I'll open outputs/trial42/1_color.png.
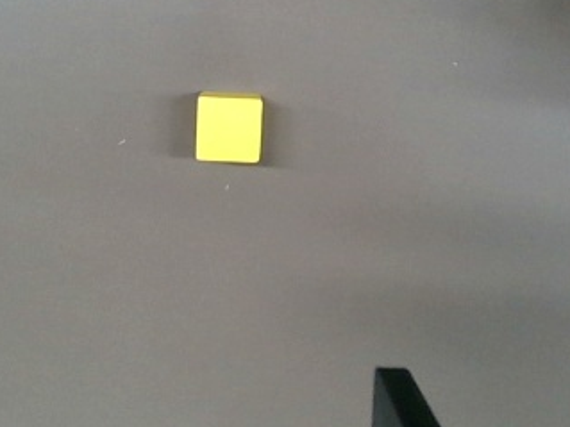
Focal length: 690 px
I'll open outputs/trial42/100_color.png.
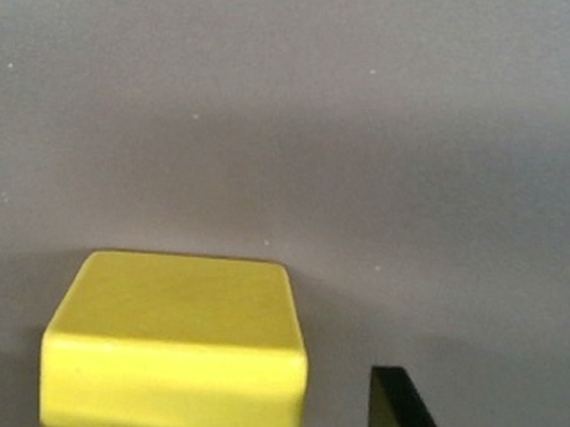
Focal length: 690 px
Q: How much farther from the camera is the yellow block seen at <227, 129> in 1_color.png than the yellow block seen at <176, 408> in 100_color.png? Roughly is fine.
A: 39 cm.
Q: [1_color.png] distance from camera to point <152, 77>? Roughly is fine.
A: 56 cm.
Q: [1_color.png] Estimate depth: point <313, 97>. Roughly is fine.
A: 57 cm.
